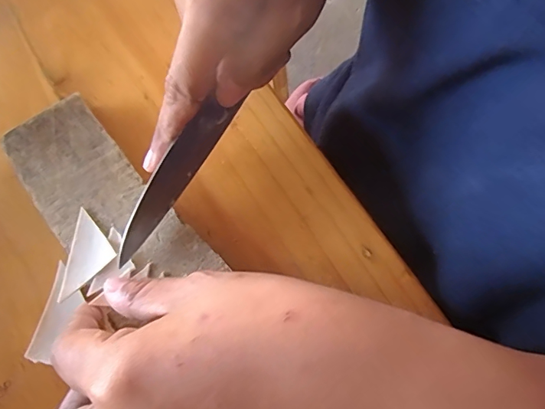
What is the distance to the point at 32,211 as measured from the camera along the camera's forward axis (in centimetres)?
23.9

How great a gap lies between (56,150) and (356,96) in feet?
0.577

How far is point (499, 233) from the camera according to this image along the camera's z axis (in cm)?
19.4

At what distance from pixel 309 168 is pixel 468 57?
9.4 centimetres

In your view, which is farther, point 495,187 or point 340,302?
point 495,187

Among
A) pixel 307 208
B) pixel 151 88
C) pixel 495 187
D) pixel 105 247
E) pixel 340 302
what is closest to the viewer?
pixel 340 302

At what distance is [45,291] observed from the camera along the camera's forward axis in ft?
0.732

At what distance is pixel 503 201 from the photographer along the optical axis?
19.0 centimetres

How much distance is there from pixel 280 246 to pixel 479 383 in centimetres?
11.7

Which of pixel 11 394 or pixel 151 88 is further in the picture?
pixel 151 88

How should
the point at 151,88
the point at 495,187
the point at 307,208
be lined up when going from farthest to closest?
the point at 151,88 > the point at 307,208 > the point at 495,187

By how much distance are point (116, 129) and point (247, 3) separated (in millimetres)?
112

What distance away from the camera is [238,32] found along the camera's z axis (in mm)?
197

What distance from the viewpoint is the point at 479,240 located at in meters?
0.203

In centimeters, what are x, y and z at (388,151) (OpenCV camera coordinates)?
(6.5, -3.0, 25.9)

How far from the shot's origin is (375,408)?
13.7cm

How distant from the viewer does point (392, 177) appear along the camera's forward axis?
0.855 feet

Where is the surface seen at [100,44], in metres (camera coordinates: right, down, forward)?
(-0.108, -0.101, 0.279)

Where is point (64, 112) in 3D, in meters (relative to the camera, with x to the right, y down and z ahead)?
(-0.115, -0.051, 0.245)

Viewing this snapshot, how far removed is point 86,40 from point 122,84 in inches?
1.59

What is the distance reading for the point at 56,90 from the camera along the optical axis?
0.265 metres

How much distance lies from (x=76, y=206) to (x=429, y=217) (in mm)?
180

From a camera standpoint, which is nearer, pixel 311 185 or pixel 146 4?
pixel 311 185
